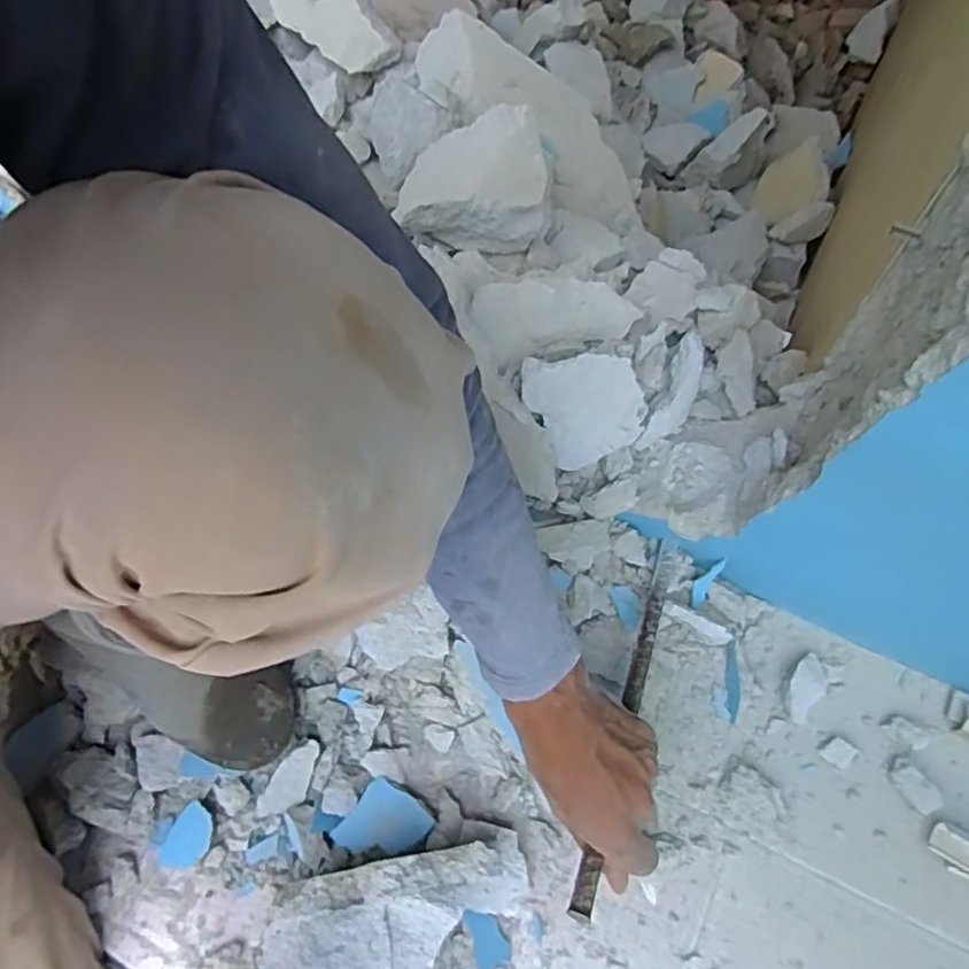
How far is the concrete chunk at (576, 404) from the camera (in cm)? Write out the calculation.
Opposite edges: (524, 403), (646, 404)
Physical size ~ 10.2 cm
Size in the image = sqrt((646 - 524)**2 + (404 - 403)**2) = 122 px
Focal length ~ 690 px
Depth = focal length * physical size / size in the image = 690 * 10.2 / 122 = 57.7 cm
